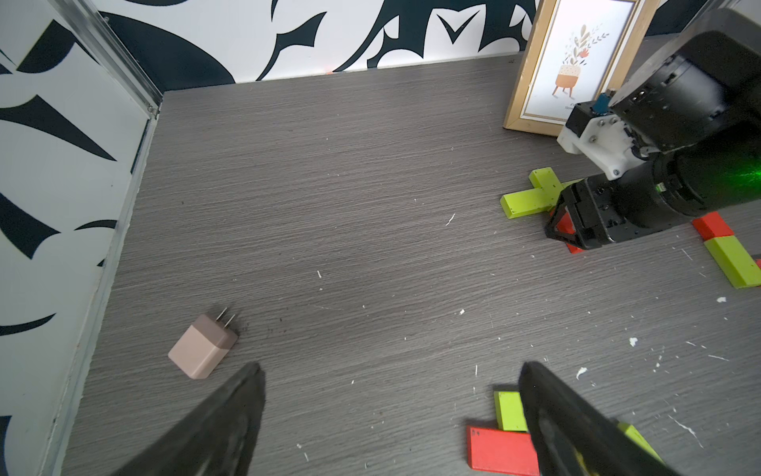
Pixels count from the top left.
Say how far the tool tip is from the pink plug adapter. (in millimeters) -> 264 mm
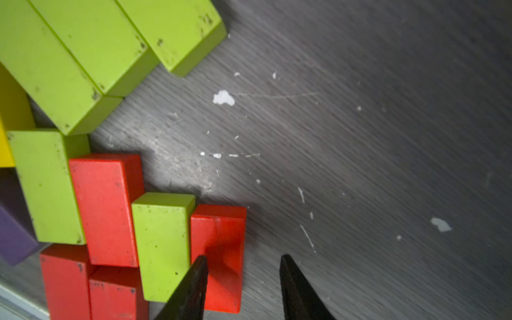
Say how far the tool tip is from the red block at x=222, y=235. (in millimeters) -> 20 mm
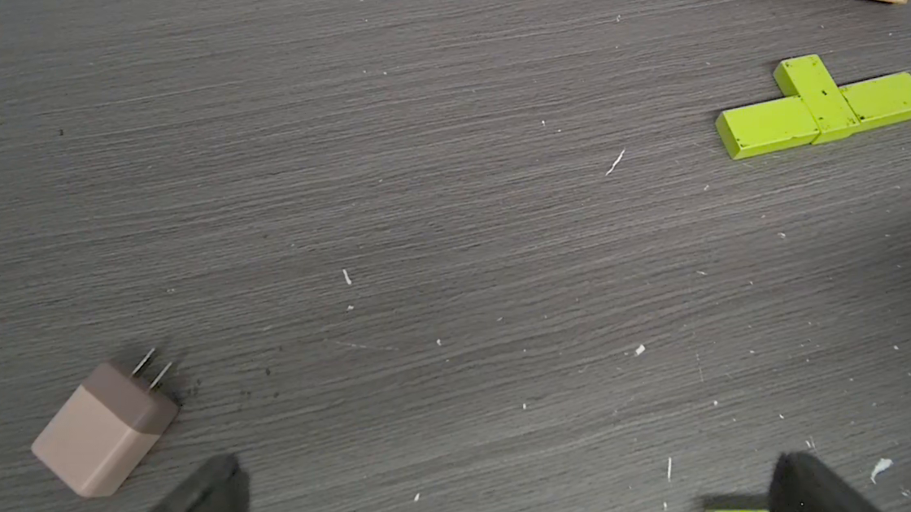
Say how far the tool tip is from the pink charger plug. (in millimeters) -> 260 mm
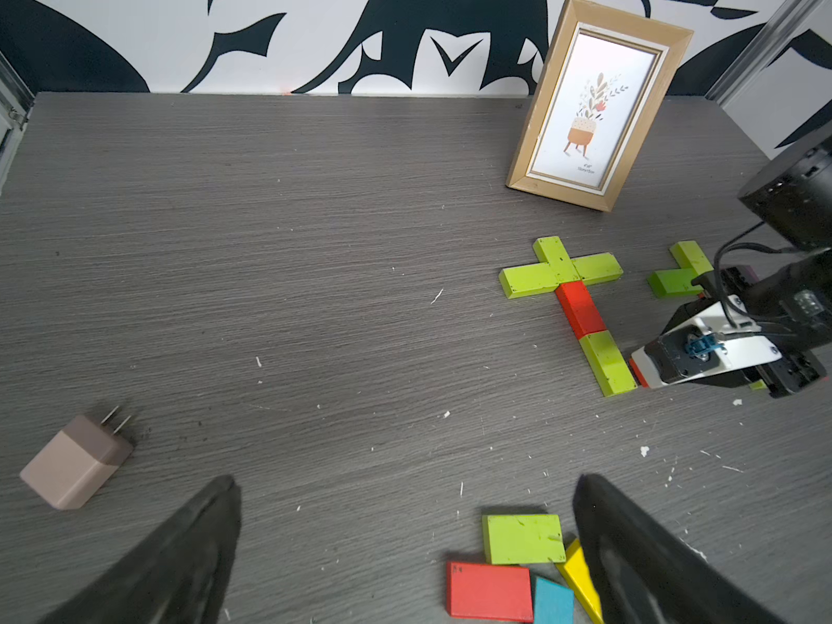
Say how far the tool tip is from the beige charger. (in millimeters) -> 275 mm
